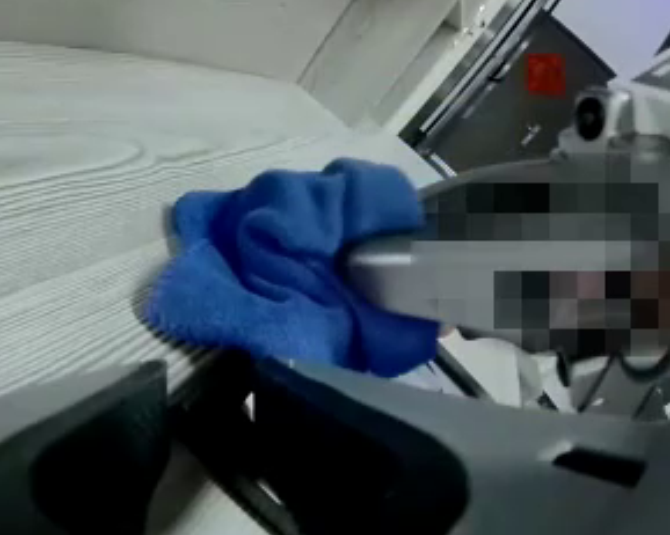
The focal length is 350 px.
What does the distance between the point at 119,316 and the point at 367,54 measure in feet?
1.746

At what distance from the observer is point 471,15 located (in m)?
0.611

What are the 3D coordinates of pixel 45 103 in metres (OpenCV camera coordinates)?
(-0.149, -0.085, 0.127)

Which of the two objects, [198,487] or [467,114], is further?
[467,114]

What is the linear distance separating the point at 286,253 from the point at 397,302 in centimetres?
4.3

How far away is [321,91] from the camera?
53.1 cm

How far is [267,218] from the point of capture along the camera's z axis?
12.6cm

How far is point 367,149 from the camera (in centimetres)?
51.7

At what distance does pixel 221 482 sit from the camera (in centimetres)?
10.1

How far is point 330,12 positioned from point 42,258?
20.66 inches

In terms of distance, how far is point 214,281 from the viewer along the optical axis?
0.406ft

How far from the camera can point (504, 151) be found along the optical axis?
2.445 meters

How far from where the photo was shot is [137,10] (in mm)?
200

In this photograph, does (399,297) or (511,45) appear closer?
(399,297)

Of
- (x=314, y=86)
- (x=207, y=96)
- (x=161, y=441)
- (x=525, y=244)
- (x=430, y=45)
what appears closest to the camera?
(x=161, y=441)

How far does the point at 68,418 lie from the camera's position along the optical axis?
0.054 m

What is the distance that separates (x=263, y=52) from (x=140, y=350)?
42.5 cm

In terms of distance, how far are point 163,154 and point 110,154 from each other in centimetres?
3.6

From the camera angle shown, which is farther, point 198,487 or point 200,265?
point 200,265

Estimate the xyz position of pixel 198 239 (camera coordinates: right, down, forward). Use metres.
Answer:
(-0.057, -0.011, 0.141)

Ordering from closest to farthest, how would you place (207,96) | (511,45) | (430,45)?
(207,96) → (430,45) → (511,45)

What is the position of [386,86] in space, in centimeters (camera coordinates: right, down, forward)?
(9.0, -26.7, 50.4)
